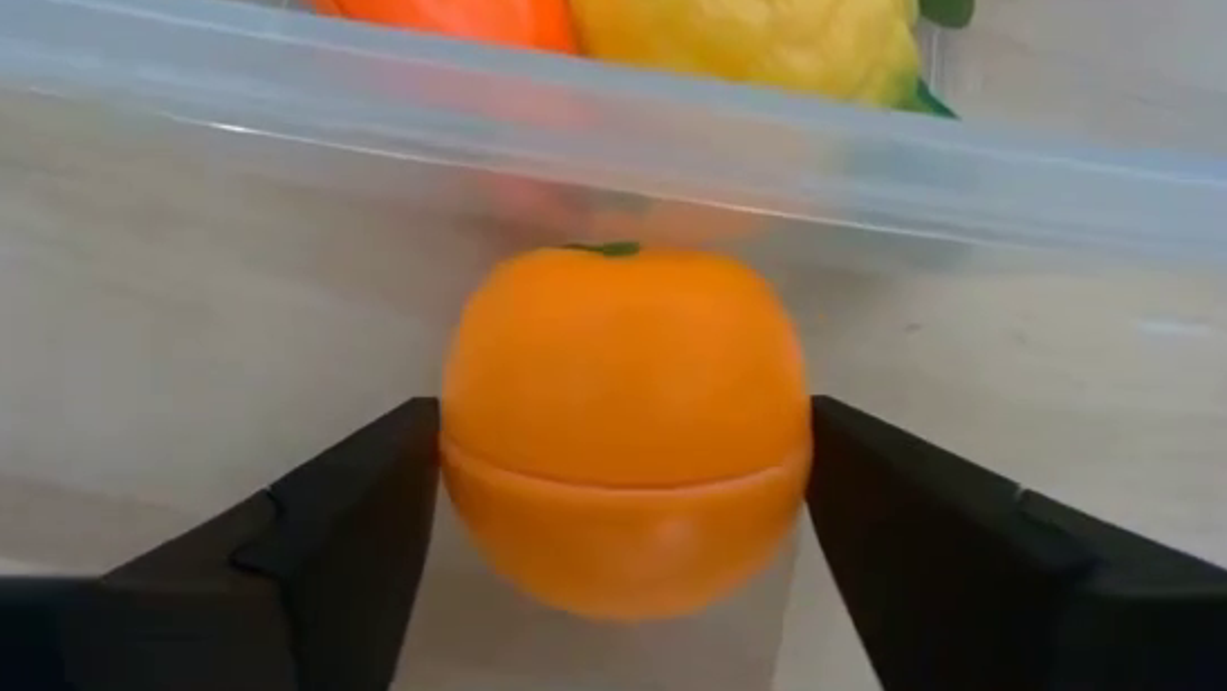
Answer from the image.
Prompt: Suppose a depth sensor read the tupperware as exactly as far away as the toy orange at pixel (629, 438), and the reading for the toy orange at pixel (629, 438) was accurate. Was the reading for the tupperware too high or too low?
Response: Too low.

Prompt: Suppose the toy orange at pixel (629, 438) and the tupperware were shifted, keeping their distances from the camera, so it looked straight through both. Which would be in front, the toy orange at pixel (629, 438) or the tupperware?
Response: The toy orange.

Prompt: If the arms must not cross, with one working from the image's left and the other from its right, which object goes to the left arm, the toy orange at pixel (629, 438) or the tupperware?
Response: The tupperware.

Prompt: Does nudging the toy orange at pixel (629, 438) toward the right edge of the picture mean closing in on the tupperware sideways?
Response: No.

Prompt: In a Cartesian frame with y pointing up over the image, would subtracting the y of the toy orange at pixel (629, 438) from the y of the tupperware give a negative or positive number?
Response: Positive.

